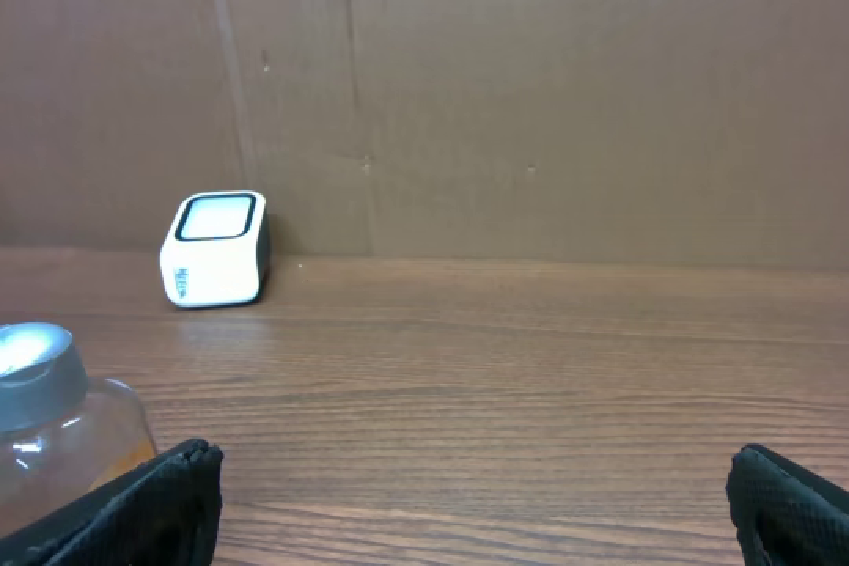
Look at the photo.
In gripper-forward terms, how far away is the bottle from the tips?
Around 6.4 cm
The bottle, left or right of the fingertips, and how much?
Left by 14.4 cm
